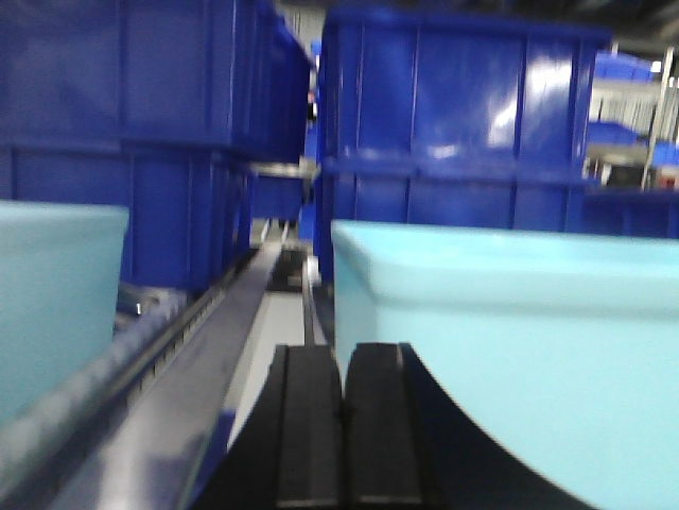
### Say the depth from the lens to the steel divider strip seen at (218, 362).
33.8 centimeters

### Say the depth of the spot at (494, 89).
64.4 centimeters

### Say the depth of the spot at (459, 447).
7.7 centimeters

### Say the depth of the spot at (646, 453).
24.1 centimeters

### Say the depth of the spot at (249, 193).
83.3 centimeters

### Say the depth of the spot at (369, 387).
9.8 centimeters

